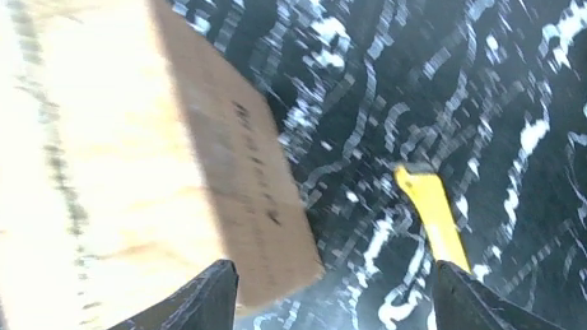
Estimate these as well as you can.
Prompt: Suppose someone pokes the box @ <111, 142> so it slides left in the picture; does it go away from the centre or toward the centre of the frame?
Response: Away from the centre.

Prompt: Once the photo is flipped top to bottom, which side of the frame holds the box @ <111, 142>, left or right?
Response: Left.

